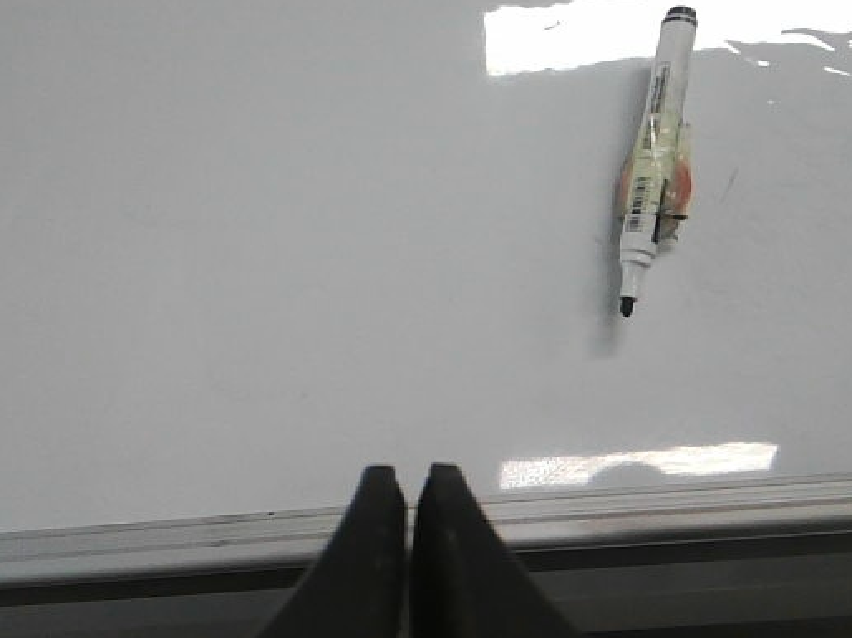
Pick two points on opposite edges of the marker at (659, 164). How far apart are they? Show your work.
Actual size ≈ 13.5 cm
Edges: (628, 315), (693, 8)
Size in the image = √((693 − 628)² + (315 − 8)²) = 314 px
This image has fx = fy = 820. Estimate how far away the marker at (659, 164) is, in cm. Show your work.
Depth = focal length × actual size ÷ size in the image = 820 × 13.5 ÷ 314 = 35.3 cm
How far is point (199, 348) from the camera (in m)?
0.340
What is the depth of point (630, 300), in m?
0.321
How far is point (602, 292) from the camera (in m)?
0.341
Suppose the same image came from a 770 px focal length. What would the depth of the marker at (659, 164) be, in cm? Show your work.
Depth = focal length × actual size ÷ size in the image = 770 × 13.5 ÷ 314 = 33.1 cm
